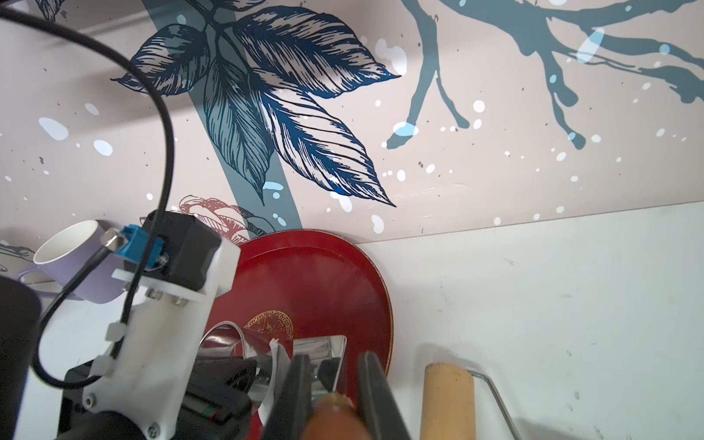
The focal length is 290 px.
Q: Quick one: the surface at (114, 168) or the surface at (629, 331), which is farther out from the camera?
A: the surface at (114, 168)
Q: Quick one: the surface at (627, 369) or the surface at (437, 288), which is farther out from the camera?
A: the surface at (437, 288)
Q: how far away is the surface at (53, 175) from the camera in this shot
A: 39.5 centimeters
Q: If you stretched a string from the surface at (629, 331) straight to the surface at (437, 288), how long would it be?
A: 16.7 centimeters
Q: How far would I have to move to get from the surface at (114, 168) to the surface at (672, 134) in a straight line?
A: 71.5 centimeters
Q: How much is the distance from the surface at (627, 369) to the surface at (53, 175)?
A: 69.9 centimeters
